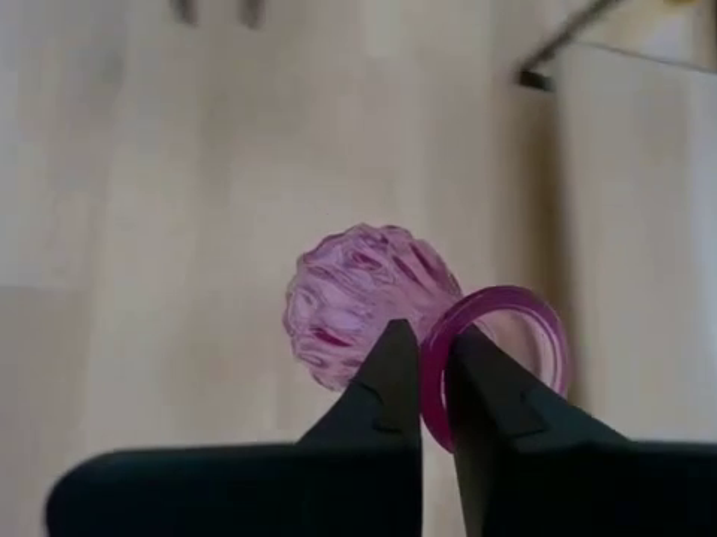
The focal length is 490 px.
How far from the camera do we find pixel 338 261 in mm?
143

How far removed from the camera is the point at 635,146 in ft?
1.033

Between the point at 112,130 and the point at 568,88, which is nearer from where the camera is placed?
the point at 112,130

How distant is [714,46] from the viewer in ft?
1.376

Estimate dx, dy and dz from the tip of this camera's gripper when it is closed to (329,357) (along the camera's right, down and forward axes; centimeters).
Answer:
(-2.2, 0.6, 2.6)

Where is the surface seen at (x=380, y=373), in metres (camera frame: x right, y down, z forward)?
(0.004, 0.017, 0.079)

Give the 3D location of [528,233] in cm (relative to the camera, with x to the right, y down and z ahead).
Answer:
(11.7, -2.4, 33.2)

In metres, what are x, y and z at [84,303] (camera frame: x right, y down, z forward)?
(-0.137, 0.018, 0.246)

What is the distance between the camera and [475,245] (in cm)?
31.8

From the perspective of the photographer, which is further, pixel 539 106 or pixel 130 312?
pixel 539 106

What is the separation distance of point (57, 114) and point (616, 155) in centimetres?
32.7

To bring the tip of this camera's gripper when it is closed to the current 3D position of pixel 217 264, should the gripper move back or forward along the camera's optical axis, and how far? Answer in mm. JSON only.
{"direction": "forward", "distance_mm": 159}

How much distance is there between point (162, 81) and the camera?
27.4 centimetres

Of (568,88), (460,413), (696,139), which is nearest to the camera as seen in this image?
(460,413)

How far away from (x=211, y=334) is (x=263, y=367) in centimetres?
3.3

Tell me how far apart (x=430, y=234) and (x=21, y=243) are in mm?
222

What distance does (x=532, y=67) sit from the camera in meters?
0.354

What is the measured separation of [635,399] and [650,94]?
0.205 meters

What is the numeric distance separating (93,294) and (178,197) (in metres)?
0.066

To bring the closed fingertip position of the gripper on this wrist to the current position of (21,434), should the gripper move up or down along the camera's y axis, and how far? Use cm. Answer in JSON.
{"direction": "down", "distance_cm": 5.9}

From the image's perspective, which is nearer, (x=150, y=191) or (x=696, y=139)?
(x=150, y=191)

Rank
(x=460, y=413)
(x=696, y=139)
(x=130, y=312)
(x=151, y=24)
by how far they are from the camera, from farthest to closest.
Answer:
(x=696, y=139), (x=151, y=24), (x=130, y=312), (x=460, y=413)

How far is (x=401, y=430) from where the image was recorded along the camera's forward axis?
0.062 metres

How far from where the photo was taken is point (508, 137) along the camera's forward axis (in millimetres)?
339

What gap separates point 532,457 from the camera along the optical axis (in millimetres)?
56

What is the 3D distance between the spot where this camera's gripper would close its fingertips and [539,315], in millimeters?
37

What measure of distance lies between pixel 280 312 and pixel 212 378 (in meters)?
0.049
